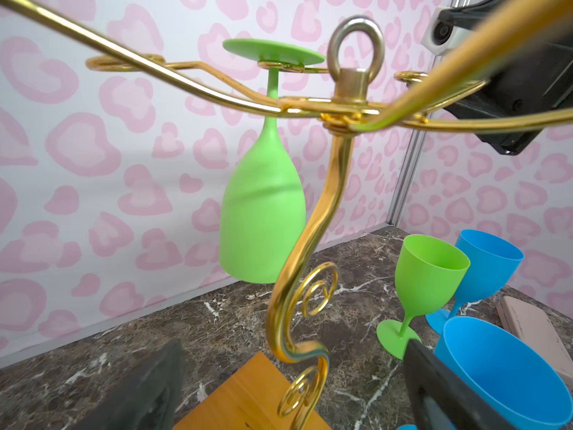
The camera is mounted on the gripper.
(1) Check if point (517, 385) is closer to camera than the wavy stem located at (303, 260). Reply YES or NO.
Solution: NO
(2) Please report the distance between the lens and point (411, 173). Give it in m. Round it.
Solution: 0.77
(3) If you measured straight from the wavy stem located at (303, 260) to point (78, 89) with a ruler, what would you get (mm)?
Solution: 337
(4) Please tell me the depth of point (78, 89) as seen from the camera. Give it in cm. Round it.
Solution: 28
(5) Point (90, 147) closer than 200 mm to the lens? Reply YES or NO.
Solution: NO
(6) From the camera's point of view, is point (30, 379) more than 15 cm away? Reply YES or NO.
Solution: YES
